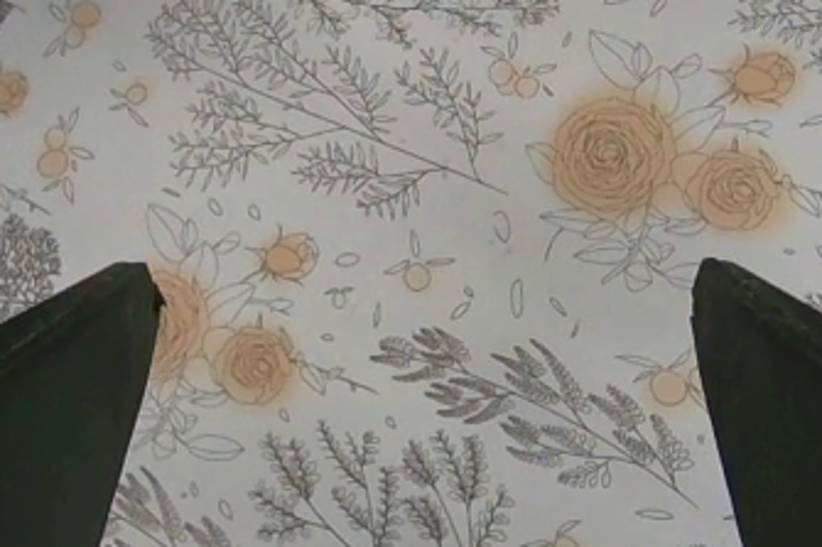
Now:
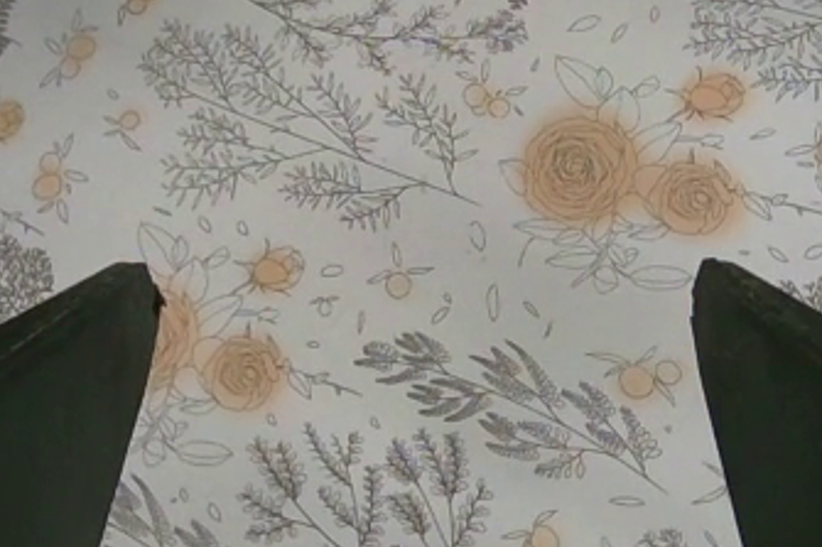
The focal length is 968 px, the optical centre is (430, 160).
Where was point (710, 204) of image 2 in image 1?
[753, 198]
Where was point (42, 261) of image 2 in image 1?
[49, 242]
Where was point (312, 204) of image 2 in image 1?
[327, 188]
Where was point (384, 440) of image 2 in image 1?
[400, 440]
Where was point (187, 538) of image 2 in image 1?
[198, 534]
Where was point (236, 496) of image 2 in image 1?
[248, 494]
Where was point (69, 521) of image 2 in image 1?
on the gripper
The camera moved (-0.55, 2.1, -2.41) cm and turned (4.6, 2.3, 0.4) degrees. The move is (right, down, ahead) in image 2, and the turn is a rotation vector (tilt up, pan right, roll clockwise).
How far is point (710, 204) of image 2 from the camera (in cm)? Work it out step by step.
In image 1: (753, 198)
Lens distortion: small
Without the rotation = (753, 198) rotated by (-4.6, -2.3, -0.4) degrees = (713, 273)
Parallax in y = 273 − 204 = 69 px
Pixels from centre = 273 − 160 = 113 px
Depth = (focal length × move down − pixels from centre × move ahead) ÷ parallax = (968 × 2.1 − 113 × (-2.41)) ÷ 69 = (2032.8 − (-272.33)) ÷ 69 = 2305.13 ÷ 69 = 33.4 cm
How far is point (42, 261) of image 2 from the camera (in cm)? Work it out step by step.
In image 1: (49, 242)
Lens distortion: small
Without the rotation = (49, 242) rotated by (-4.6, -2.3, -0.4) degrees = (0, 326)
Parallax in y = 326 − 261 = 65 px
Pixels from centre = 326 − 160 = 166 px
Depth = (focal length × move down − pixels from centre × move ahead) ÷ parallax = (968 × 2.1 − 166 × (-2.41)) ÷ 65 = (2032.8 − (-400.06)) ÷ 65 = 2432.86 ÷ 65 = 37.4 cm
